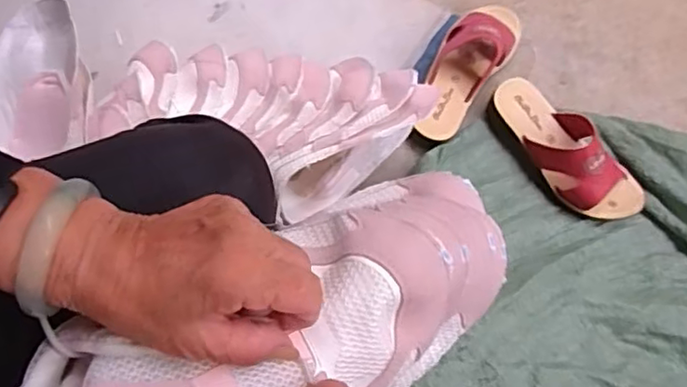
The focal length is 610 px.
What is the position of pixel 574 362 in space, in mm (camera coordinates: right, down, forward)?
(277, 207, 771)

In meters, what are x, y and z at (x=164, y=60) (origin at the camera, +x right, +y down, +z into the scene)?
(-0.211, -0.154, 0.708)

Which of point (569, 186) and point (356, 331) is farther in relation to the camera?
point (569, 186)

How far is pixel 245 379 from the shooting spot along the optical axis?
0.29 meters

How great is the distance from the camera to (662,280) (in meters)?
0.82

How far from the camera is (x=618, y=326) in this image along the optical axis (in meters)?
0.79

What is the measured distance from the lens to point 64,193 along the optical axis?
261 millimetres

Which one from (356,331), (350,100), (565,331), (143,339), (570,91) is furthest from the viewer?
(570,91)

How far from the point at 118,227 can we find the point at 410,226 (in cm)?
15.3

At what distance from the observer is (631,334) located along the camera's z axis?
2.578ft

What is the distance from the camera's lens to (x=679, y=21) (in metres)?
0.94

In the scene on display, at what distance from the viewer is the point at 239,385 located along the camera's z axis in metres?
0.29

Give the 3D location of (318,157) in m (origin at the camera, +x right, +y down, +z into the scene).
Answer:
(-0.028, -0.037, 0.650)

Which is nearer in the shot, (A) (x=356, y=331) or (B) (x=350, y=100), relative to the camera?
(A) (x=356, y=331)

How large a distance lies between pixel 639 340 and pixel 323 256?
0.59 meters

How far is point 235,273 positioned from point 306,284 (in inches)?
1.45

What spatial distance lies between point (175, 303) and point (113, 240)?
0.04 metres

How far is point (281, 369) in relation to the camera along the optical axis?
0.982 feet

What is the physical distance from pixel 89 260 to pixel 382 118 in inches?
18.02

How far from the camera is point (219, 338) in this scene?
27.0 centimetres

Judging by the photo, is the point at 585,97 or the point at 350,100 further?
the point at 585,97

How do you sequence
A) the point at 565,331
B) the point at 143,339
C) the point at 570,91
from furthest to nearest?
the point at 570,91 → the point at 565,331 → the point at 143,339

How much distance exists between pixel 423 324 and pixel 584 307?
0.52 meters
